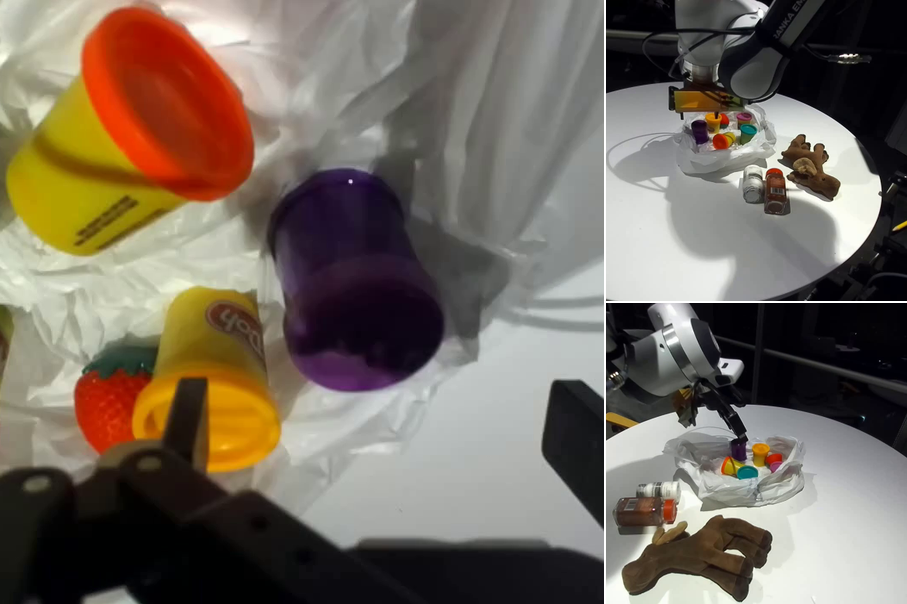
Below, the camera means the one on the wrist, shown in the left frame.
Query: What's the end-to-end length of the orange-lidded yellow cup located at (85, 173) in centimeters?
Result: 6.4 centimeters
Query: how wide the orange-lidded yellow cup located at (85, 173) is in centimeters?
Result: 4.6 centimeters
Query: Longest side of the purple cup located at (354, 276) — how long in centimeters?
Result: 6.8 centimeters
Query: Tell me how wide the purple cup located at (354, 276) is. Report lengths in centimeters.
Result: 4.0 centimeters
